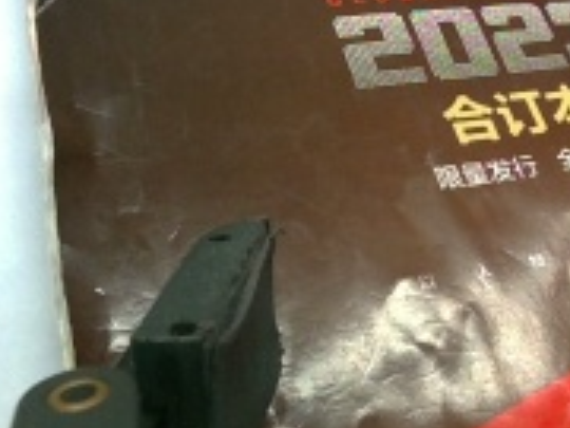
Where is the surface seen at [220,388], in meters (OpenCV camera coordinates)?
(-0.006, 0.018, 0.072)

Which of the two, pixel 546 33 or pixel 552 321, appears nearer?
pixel 552 321

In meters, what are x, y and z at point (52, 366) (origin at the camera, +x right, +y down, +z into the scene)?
(-0.041, 0.027, 0.128)

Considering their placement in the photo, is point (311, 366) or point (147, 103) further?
point (147, 103)

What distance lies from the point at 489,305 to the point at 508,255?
1.3cm

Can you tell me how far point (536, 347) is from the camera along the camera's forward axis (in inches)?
5.12

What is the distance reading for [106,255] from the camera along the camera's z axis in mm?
132

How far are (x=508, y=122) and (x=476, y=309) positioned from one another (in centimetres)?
5.1

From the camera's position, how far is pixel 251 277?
0.087 meters

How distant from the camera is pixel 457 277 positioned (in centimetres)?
13.7

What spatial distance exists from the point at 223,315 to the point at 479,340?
0.072 m

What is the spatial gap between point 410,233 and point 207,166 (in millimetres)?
44

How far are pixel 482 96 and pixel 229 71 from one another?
6.0 centimetres

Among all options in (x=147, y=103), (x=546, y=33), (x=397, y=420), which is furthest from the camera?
(x=546, y=33)

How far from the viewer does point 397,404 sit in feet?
0.403

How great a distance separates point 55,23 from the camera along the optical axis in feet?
0.499

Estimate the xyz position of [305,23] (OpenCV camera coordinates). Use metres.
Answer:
(0.005, -0.046, 0.167)

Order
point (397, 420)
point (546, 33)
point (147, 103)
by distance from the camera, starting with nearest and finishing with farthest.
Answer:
1. point (397, 420)
2. point (147, 103)
3. point (546, 33)

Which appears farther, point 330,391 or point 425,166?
point 425,166

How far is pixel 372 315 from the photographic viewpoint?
13.1cm

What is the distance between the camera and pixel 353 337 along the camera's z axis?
0.129 meters

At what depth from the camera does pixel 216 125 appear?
0.149 meters

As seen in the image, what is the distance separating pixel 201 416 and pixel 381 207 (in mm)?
81
